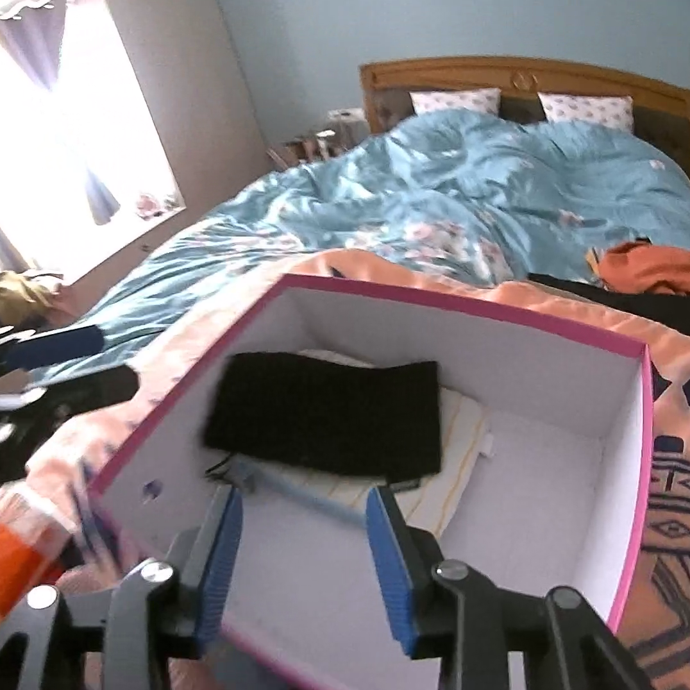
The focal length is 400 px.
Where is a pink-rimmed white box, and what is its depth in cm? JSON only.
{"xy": [632, 508], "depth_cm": 13.0}
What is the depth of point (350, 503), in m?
0.26
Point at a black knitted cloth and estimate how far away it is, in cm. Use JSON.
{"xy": [324, 418], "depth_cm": 29.6}
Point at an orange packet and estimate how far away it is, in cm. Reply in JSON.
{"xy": [3, 560], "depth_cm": 26.2}
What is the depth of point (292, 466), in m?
0.28
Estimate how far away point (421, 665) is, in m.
0.19
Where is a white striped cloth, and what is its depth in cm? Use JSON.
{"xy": [458, 444], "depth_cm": 26.8}
